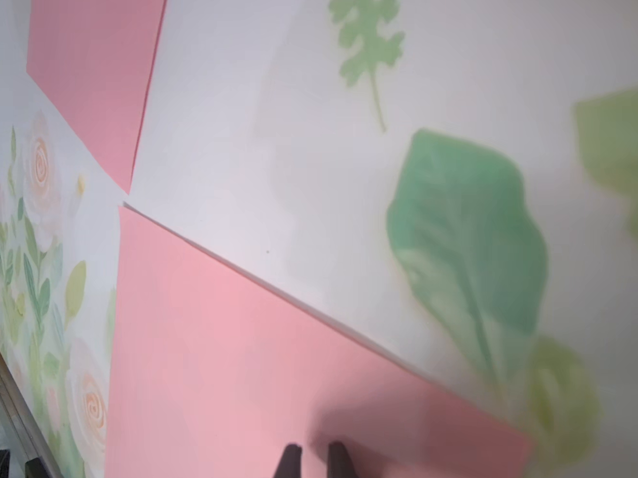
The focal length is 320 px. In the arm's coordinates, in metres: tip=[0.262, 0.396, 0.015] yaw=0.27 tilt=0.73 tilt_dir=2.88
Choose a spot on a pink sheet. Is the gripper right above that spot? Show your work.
Pink sheet: pixel (233, 378)
Going straight down, the gripper lands at: (323, 448)
Gap right in the image ≈ -0.041 m
Gap up in the image ≈ 0.008 m
Image right, in the arm's axes = (cos(yaw), sin(yaw)) = (cos(0.27), sin(0.27)) = (0.964, 0.267)
Image up, in the arm's axes = (-sin(yaw), cos(yaw)) = (-0.267, 0.964)
Move = gap right * image right + gap up * image up = -0.041 * (0.964, 0.267) + 0.008 * (-0.267, 0.964) = (-0.042, -0.003) m
Goal = tip + move = (0.262, 0.396) + (-0.042, -0.003) = (0.220, 0.393) m
Length of the move = sqrt((-0.042)^2 + (-0.003)^2) = 0.042 m
Lined up (within 0.02 m)? 0.042 >= 0.02, so no
